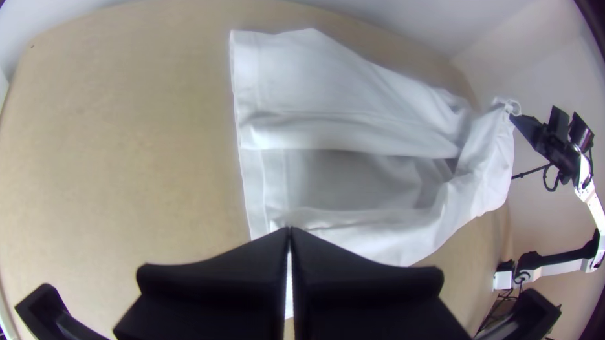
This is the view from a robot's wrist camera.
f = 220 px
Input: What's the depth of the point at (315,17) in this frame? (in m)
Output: 0.312 meters
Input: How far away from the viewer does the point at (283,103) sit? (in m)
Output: 0.209 meters
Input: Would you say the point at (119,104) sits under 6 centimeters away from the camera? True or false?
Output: false
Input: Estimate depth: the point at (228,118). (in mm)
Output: 199 millimeters
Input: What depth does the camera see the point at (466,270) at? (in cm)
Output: 31.3 centimeters
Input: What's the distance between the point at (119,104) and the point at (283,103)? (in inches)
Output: 6.5 inches
